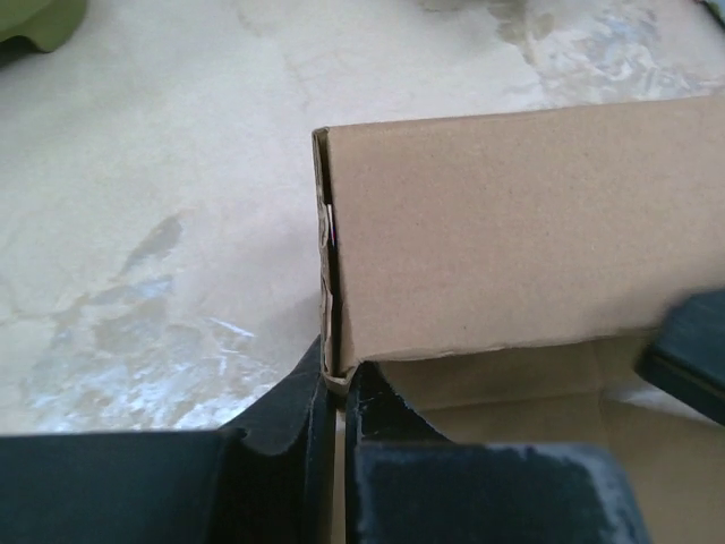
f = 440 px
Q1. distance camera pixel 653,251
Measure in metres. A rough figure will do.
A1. 0.09 m

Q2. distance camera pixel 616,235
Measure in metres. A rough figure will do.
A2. 0.10 m

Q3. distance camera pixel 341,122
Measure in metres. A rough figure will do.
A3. 0.23 m

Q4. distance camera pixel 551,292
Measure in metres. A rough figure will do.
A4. 0.09 m

